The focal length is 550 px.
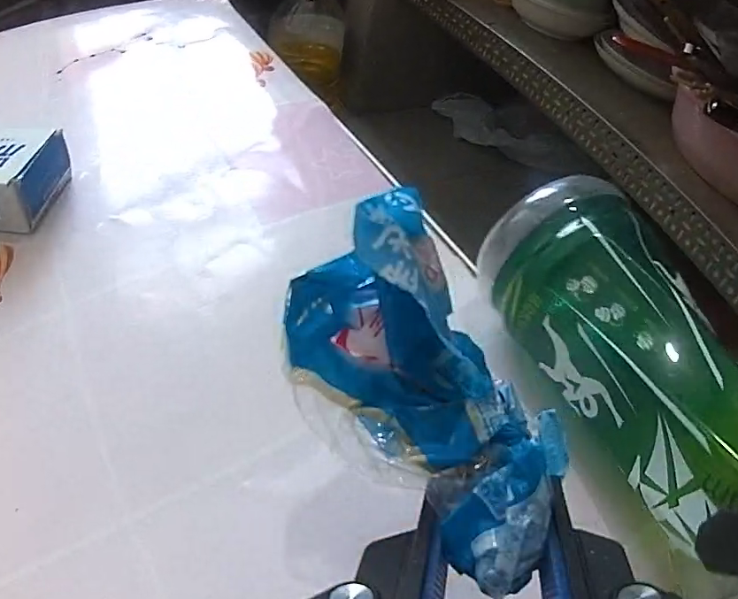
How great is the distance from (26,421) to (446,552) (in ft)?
0.57

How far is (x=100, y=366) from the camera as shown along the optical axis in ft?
0.65

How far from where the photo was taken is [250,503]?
0.559 ft

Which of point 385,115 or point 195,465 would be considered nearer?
point 195,465

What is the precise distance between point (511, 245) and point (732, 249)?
42.8 cm

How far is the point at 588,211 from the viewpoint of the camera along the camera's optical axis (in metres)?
0.20

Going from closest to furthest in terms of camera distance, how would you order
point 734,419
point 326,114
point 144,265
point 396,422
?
point 396,422 < point 734,419 < point 144,265 < point 326,114

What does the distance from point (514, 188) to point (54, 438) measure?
102.1 cm

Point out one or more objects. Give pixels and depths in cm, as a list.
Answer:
- table [131,320]: 21.3 cm
- crumpled blue wrapper [396,373]: 9.7 cm

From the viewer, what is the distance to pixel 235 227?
25.2 cm

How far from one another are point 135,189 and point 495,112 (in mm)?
1040

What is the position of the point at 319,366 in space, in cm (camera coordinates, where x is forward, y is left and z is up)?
(10.0, 0.9, -1.2)

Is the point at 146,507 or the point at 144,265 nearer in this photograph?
the point at 146,507

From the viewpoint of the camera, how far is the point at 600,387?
18.3cm

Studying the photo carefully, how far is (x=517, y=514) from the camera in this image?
92 millimetres

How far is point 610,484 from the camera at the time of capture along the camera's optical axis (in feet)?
0.60

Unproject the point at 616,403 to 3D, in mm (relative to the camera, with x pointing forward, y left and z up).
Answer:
(179, -89, -37)

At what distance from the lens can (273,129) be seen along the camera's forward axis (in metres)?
0.31
